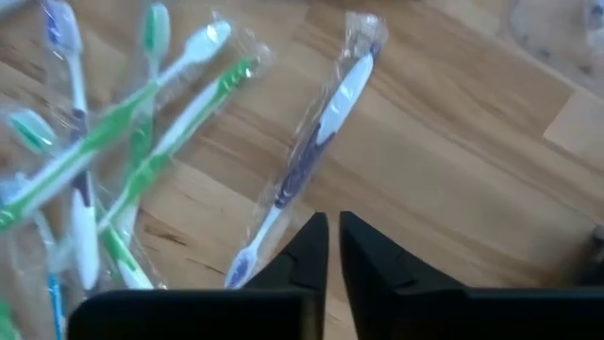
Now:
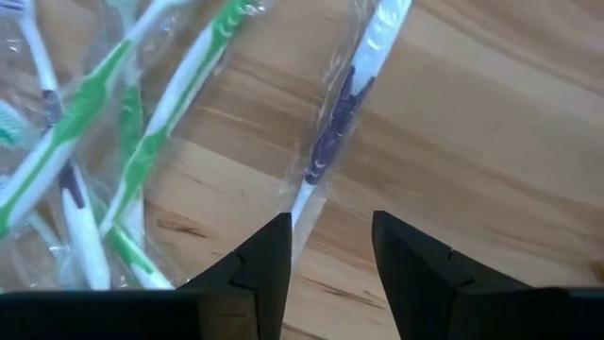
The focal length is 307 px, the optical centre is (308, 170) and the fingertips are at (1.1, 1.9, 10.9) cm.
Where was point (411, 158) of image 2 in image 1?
[358, 196]
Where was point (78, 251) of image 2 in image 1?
[76, 243]
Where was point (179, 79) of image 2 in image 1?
[187, 115]
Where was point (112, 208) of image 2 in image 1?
[112, 210]
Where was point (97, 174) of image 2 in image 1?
[104, 181]
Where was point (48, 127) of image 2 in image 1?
[75, 140]
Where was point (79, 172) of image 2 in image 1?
[91, 178]
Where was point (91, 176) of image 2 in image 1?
[99, 182]
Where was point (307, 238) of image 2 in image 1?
[271, 253]
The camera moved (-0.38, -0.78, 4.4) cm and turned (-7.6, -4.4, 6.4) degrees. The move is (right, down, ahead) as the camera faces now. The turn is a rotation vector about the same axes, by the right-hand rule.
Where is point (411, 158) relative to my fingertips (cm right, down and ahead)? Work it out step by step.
Same point in image 1: (358, 196)
Lens distortion: small
Corrected for the turn = (358, 196) rotated by (7.6, 4.4, -6.4) degrees = (383, 148)
Disparity in x = 383 − 411 = -28 px
Pixels from centre = 383 − 308 = 75 px
Depth = (focal length × move right − pixels from centre × move ahead) / disparity = (307 × (-0.38) − 75 × 4.4) / (-28) = (-116.66 − 330) / (-28) = -446.66 / (-28) = 16.0 cm
Right of the camera = (x − centre x) × depth / focal length = (411 − 308) × 16.0 / 307 = 5.4 cm
Down from the camera = (y − centre y) × depth / focal length = (158 − 170) × 16.0 / 307 = -0.6 cm
Offset = (right, down, depth) − fingertips = (5.4, -0.6, 16.0) − (1.1, 1.9, 10.9) = (4.3, -2.5, 5.1) cm
Between the fingers? no
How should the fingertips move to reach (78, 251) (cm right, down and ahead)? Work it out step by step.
Same point in image 1: (76, 243)
Lens distortion: small
Corrected for the turn = (76, 243) rotated by (7.6, 4.4, -6.4) degrees = (123, 221)
Disparity in x = 123 − 78 = 45 px
Pixels from centre = 123 − 308 = -185 px
Depth = (focal length × move right − pixels from centre × move ahead) / disparity = (307 × (-0.38) − (-185) × 4.4) / 45 = (-116.66 − (-814)) / 45 = 697.34 / 45 = 15.5 cm
Right of the camera ≈ -11.8 cm
Down from the camera ≈ 4.2 cm
Offset = (right, down, depth) − fingertips = (-11.8, 4.2, 15.5) − (1.1, 1.9, 10.9) = (-12.9, 2.3, 4.6) cm
Between the fingers? no
